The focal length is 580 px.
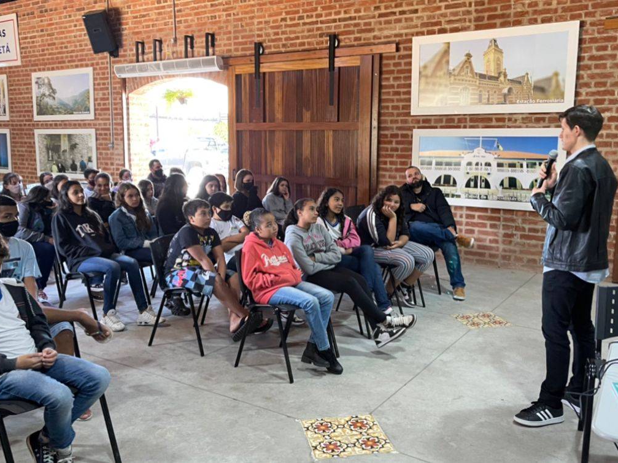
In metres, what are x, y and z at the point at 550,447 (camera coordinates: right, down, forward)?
(1.18, 1.06, 2.86)

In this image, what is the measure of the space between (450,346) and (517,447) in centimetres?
142

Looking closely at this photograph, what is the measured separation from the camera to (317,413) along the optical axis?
320 centimetres

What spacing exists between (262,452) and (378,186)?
508cm

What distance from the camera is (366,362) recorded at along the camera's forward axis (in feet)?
13.0

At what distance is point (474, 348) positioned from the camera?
13.9 feet

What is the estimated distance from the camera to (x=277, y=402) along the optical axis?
10.9 feet

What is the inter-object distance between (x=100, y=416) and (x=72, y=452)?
508 mm

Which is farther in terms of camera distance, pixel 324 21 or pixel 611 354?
pixel 324 21

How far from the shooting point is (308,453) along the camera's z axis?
2.79 m

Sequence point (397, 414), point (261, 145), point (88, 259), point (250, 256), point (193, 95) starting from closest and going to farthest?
1. point (397, 414)
2. point (250, 256)
3. point (88, 259)
4. point (261, 145)
5. point (193, 95)

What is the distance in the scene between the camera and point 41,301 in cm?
519

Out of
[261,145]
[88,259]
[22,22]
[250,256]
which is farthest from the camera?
[22,22]

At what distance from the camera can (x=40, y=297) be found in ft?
17.6

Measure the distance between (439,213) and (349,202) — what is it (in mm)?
2018

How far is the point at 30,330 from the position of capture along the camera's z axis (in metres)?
2.65

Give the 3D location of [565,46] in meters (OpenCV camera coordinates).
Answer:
(2.65, -1.91, 6.08)

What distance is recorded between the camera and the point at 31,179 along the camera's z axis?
1094 cm

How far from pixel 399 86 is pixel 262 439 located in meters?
5.21

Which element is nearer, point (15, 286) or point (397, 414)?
point (15, 286)

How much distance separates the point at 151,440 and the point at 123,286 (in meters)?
3.37

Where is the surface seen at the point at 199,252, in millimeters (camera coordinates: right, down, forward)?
(-812, 155, 4324)

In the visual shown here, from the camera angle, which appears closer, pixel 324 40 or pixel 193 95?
pixel 324 40
